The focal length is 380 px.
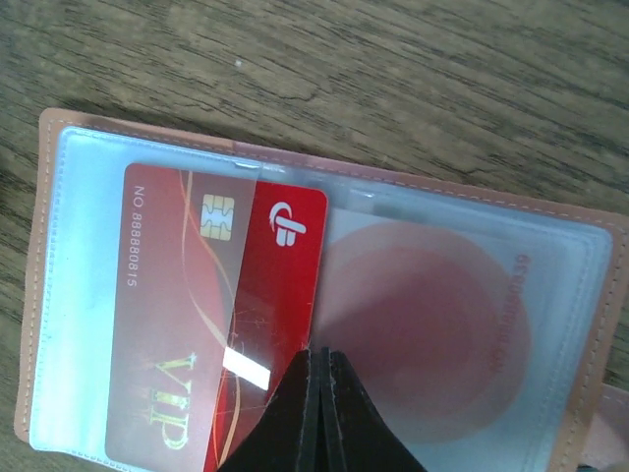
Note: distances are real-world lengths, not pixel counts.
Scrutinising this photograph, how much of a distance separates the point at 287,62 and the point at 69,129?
0.063 meters

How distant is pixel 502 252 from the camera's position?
0.286ft

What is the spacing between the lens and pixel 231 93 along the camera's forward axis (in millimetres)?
104

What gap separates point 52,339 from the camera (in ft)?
0.354

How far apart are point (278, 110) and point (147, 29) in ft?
0.143

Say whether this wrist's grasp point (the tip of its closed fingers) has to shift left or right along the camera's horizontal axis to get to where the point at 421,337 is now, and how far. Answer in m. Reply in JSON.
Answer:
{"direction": "right", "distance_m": 0.025}

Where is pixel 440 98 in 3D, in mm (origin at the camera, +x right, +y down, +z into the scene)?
(32, -34, 95)

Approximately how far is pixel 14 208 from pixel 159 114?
0.058 m

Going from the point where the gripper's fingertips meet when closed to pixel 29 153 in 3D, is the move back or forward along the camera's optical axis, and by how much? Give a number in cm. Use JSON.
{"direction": "forward", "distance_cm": 2.0}

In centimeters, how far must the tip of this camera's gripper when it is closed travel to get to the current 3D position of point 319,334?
1.0

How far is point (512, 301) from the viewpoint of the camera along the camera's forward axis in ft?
0.291

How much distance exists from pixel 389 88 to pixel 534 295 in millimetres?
61

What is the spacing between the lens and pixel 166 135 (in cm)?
10.6

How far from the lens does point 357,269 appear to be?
0.093 metres

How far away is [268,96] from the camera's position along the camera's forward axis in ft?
0.335

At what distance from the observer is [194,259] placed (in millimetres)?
98

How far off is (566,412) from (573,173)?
5.8cm

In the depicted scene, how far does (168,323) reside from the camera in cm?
10.2

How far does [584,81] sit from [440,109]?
3.3 centimetres

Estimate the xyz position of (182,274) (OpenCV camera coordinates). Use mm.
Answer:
(-34, 10, 99)

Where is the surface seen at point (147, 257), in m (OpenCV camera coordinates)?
(-0.043, 0.006, 0.100)

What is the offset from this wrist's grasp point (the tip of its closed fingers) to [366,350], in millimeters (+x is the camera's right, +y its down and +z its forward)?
(12, -6, -1)
